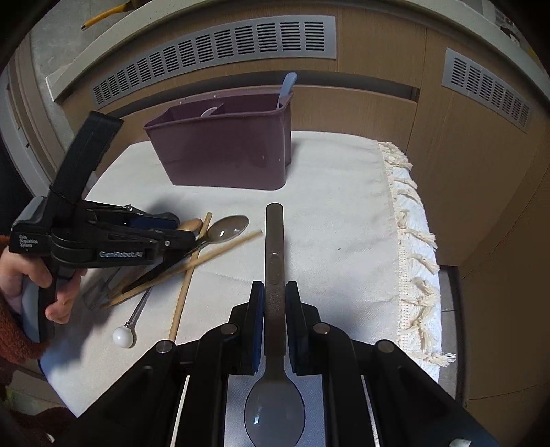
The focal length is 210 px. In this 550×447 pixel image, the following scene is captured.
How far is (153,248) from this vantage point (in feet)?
0.449

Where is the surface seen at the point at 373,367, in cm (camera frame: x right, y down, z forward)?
(3.7, 5.0, 6.0)

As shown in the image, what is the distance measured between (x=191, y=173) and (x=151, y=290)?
0.161 meters

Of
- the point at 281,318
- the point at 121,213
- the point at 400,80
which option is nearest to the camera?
the point at 281,318

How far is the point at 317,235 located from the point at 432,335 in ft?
0.497

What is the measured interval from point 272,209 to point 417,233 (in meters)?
0.160

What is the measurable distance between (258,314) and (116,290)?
0.201 m

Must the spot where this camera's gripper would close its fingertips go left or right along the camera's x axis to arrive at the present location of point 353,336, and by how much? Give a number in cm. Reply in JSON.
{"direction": "right", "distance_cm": 6.2}

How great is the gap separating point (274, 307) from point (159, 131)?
9.55 inches

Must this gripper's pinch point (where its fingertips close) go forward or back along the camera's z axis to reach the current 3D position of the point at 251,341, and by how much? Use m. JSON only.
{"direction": "back", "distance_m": 0.055}

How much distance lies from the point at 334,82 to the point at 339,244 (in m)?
0.279

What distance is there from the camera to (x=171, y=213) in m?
0.251

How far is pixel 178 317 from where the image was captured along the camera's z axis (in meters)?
0.169

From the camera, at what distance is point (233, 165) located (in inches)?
9.50

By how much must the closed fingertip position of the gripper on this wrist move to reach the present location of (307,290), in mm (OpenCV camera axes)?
(28, 13, 48)

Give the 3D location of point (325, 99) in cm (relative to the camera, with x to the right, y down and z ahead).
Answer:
(8.7, -22.8, 30.3)

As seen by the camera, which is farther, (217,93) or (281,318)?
(217,93)

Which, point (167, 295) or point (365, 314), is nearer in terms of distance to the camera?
point (365, 314)

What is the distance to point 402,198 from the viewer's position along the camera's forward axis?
0.742 ft

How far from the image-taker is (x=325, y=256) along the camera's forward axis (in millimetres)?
195

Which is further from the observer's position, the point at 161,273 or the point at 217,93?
the point at 217,93

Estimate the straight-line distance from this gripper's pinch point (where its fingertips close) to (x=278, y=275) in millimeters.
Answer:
11

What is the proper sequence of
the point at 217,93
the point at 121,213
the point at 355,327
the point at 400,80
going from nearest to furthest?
the point at 355,327, the point at 121,213, the point at 400,80, the point at 217,93

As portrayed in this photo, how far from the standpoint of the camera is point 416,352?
124mm

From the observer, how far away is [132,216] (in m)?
0.187

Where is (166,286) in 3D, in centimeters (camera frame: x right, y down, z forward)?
(-10.9, 5.5, 19.0)

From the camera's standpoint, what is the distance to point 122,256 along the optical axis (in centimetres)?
11.6
